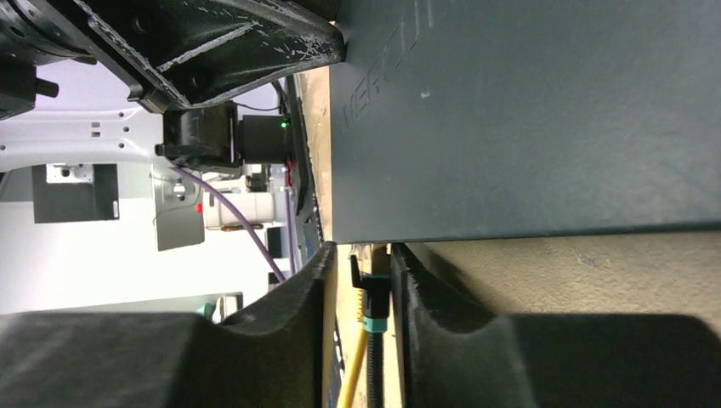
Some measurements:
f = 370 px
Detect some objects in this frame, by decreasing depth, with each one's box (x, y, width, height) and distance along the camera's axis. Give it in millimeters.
1. dark gray box: [31, 164, 89, 60], 1164 mm
2. white cylindrical container: [202, 192, 73, 38], 854 mm

